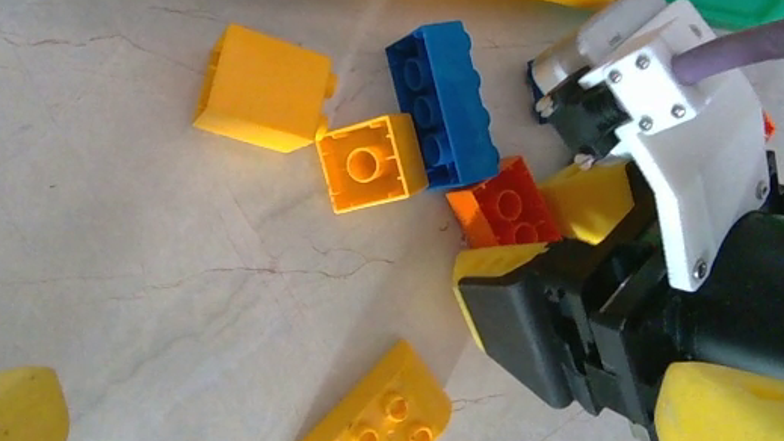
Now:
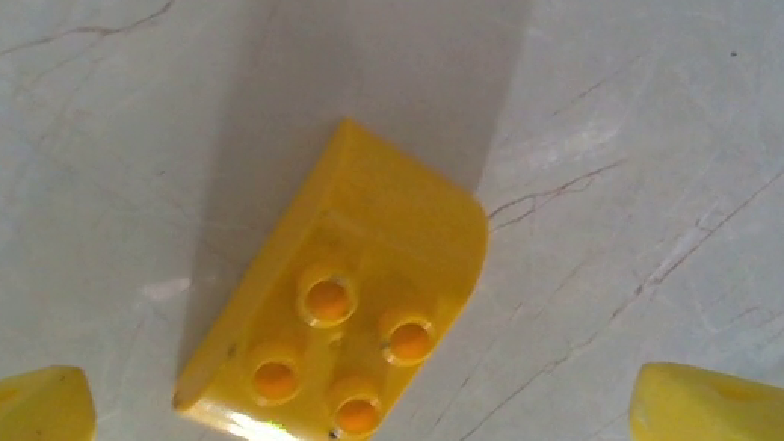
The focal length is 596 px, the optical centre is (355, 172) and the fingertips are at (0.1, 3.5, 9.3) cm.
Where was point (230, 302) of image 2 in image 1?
[333, 412]
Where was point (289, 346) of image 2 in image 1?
[375, 428]
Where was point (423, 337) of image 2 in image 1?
[427, 439]
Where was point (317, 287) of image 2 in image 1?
[396, 402]
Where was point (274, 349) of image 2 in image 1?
[369, 428]
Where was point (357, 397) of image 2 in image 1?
out of view
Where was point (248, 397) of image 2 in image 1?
out of view
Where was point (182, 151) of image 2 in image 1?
[335, 334]
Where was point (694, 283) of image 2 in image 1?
out of view
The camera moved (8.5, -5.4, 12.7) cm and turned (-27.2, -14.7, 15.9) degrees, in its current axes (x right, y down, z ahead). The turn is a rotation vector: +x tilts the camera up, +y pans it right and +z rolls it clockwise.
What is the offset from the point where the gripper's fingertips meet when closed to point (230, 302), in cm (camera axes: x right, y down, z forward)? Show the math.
In image 1: (333, 412)
Lens distortion: small
With the camera's turn undone = (333, 412) rotated by (27.2, 14.7, -15.9) degrees = (511, 97)
Shift in x = 511 - 230 = 281 px
Pixels from centre = 511 - 355 = 156 px
Depth = (focal length × move right - pixels from centre × move ahead) / shift = (596 × 8.5 - 156 × 12.7) / 281 = (5066 - 1981.2) / 281 = 3084.8 / 281 = 11.0 cm
Right of the camera = (x - centre x) × depth / focal length = (230 - 355) × 11.0 / 596 = -2.3 cm
Down from the camera = (y - centre y) × depth / focal length = (302 - 172) × 11.0 / 596 = 2.4 cm
From the fingertips = (right, down, depth) - fingertips = (-2.3, 2.4, 11.0) - (0.1, 3.5, 9.3) = (-2.4, -1.1, 1.7) cm
Between the fingers? no
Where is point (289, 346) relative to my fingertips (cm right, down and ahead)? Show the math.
In image 1: (375, 428)
Lens distortion: small
With the camera's turn undone = (375, 428) rotated by (27.2, 14.7, -15.9) degrees = (556, 102)
Shift in x = 556 - 289 = 267 px
Pixels from centre = 556 - 355 = 201 px
Depth = (focal length × move right - pixels from centre × move ahead) / shift = (596 × 8.5 - 201 × 12.7) / 267 = (5066 - 2552.7) / 267 = 2513.3 / 267 = 9.4 cm
Right of the camera = (x - centre x) × depth / focal length = (289 - 355) × 9.4 / 596 = -1.0 cm
Down from the camera = (y - centre y) × depth / focal length = (346 - 172) × 9.4 / 596 = 2.7 cm
From the fingertips = (right, down, depth) - fingertips = (-1.0, 2.7, 9.4) - (0.1, 3.5, 9.3) = (-1.1, -0.8, 0.1) cm
Between the fingers? yes
